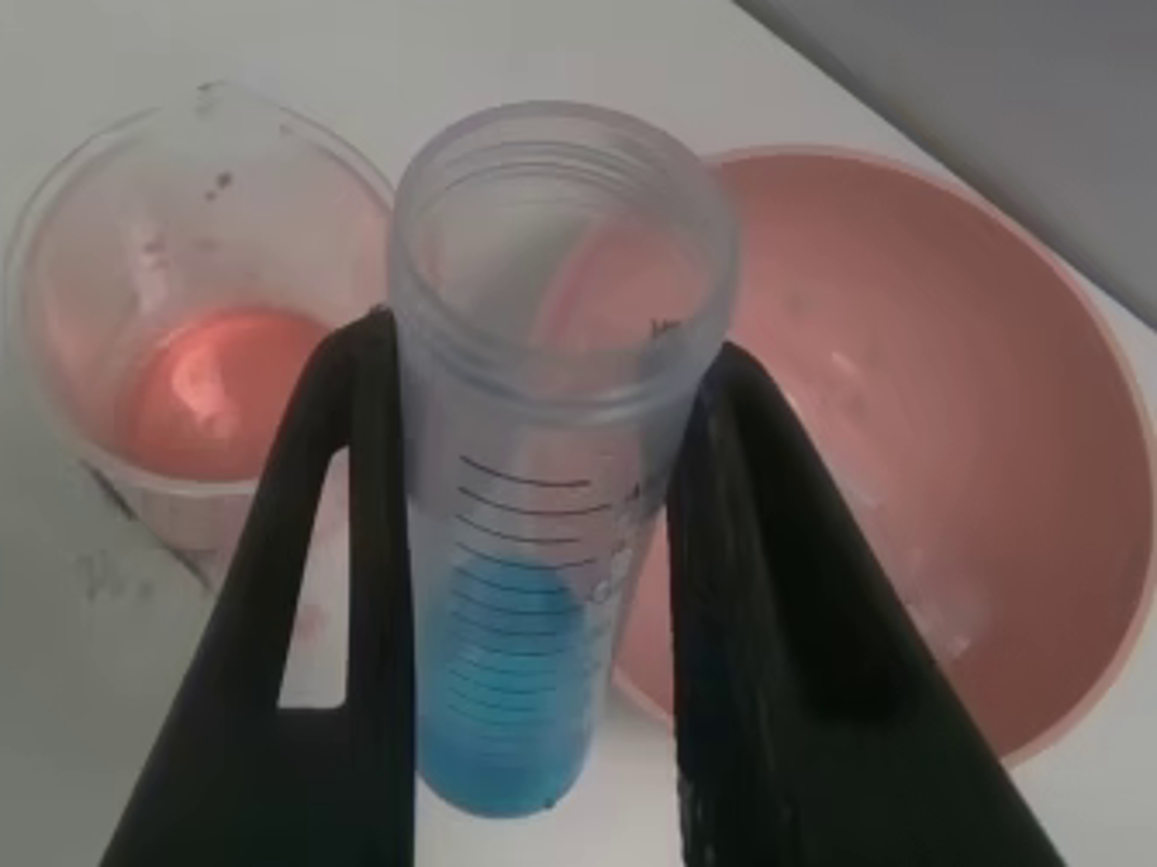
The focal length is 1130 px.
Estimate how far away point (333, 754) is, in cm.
7.7
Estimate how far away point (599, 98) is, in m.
0.354
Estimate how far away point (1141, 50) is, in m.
0.288
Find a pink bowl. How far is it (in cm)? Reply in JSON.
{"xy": [923, 333], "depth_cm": 29.9}
